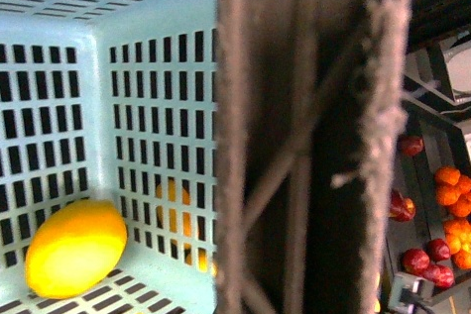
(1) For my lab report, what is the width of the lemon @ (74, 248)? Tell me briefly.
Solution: About 0.085 m, judging by the image.
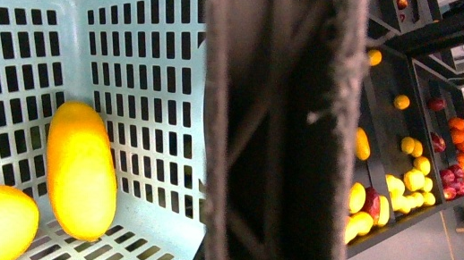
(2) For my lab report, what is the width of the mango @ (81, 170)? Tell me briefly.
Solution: About 0.052 m, judging by the image.
